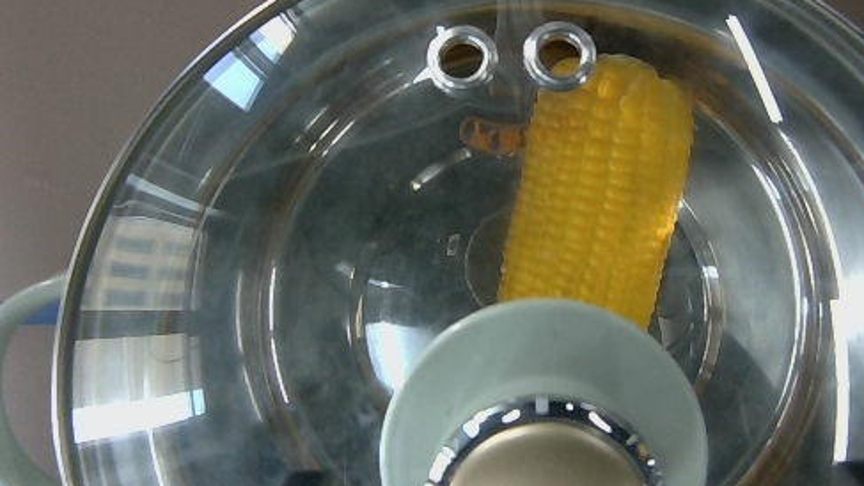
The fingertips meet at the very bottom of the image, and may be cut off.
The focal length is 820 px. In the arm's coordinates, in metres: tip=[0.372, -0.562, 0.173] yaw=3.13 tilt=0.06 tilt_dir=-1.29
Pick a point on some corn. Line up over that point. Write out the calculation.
Corn: pixel (611, 141)
Where the gripper would land: (577, 483)
Gap right in the picture ~ 0.015 m
Gap up in the picture ~ 0.067 m
Picture right, in the arm's axes = (cos(yaw), sin(yaw)) = (cos(3.13), sin(3.13)) = (-1.000, 0.012)
Picture up, in the arm's axes = (-sin(yaw), cos(yaw)) = (-0.012, -1.000)
Move = gap right * picture right + gap up * picture up = 0.015 * (-1.000, 0.012) + 0.067 * (-0.012, -1.000) = (-0.016, -0.067) m
New position = tip + move = (0.372, -0.562) + (-0.016, -0.067) = (0.356, -0.629) m
Length of the move = sqrt((-0.016)**2 + (-0.067)**2) = 0.069 m
Already lined up (within 0.02 m)? 0.069 >= 0.02, so no
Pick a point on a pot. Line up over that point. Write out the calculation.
Pot: pixel (288, 282)
Where the gripper would land: (577, 483)
Gap right in the picture ~ -0.088 m
Gap up in the picture ~ 0.023 m
Picture right, in the arm's axes = (cos(yaw), sin(yaw)) = (cos(3.13), sin(3.13)) = (-1.000, 0.012)
Picture up, in the arm's axes = (-sin(yaw), cos(yaw)) = (-0.012, -1.000)
Move = gap right * picture right + gap up * picture up = -0.088 * (-1.000, 0.012) + 0.023 * (-0.012, -1.000) = (0.088, -0.024) m
New position = tip + move = (0.372, -0.562) + (0.088, -0.024) = (0.460, -0.586) m
Length of the move = sqrt(0.088**2 + (-0.024)**2) = 0.091 m
Already lined up (within 0.02 m)? 0.091 >= 0.02, so no
